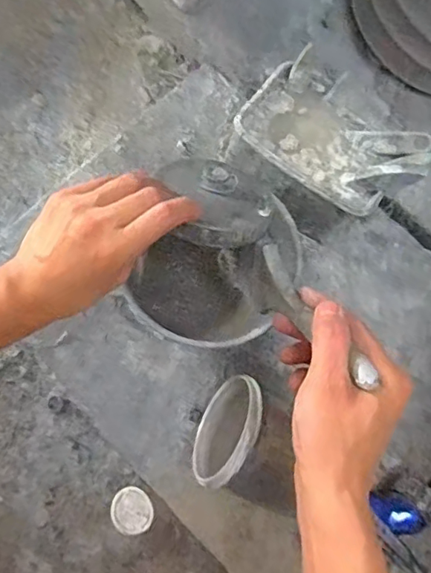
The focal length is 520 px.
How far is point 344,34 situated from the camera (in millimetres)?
659

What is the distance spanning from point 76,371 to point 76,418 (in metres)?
0.090

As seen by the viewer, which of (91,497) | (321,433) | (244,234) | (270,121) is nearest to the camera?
(321,433)

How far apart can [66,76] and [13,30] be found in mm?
94

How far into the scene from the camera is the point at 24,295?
0.335 meters

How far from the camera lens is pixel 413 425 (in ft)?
1.894

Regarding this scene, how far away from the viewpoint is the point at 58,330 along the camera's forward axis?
536 mm

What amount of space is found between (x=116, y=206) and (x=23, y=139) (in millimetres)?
366

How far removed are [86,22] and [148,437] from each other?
0.536 m

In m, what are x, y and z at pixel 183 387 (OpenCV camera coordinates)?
(-0.035, 0.101, 0.540)

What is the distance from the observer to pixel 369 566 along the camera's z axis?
0.316 metres

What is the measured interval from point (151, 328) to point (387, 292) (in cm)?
27.3

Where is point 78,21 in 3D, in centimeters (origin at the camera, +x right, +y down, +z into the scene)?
(-18.6, -36.1, 65.5)

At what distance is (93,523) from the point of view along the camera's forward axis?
1.854ft

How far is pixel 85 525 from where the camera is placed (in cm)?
56.4

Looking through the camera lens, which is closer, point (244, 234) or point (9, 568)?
point (244, 234)

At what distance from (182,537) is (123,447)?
0.128 metres

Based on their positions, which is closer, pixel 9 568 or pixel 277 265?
pixel 277 265

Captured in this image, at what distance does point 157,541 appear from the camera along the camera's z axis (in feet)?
1.872

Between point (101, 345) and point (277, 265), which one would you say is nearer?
point (277, 265)

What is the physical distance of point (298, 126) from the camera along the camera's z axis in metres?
0.514

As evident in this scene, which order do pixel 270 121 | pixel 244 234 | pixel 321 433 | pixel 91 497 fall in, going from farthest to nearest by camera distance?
1. pixel 91 497
2. pixel 270 121
3. pixel 244 234
4. pixel 321 433

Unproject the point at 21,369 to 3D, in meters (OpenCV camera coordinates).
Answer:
(-0.224, 0.095, 0.585)
